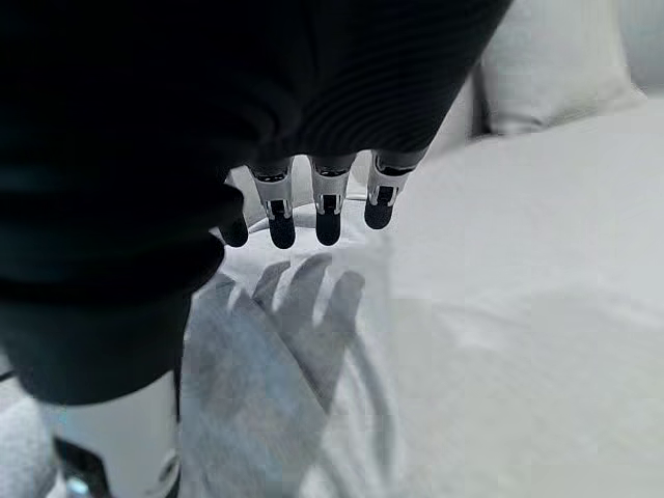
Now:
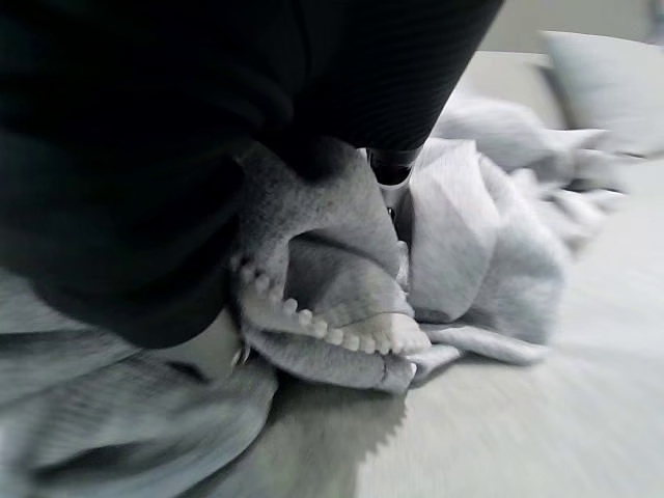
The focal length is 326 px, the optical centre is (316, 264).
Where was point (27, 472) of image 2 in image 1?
out of view
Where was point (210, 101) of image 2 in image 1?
on the gripper
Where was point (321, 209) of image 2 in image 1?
out of view
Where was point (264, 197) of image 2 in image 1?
out of view
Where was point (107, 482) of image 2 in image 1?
out of view
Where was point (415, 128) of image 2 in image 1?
on the gripper
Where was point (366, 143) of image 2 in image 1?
on the gripper
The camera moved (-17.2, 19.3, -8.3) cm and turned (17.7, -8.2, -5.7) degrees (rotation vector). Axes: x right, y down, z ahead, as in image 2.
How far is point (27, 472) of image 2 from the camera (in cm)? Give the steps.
Same point in image 1: out of view, so can't triangulate
Depth by eye: about 6.9 cm
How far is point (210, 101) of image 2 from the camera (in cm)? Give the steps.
Same point in image 1: it moves with the camera, so can't triangulate
Depth by eye: about 4.9 cm
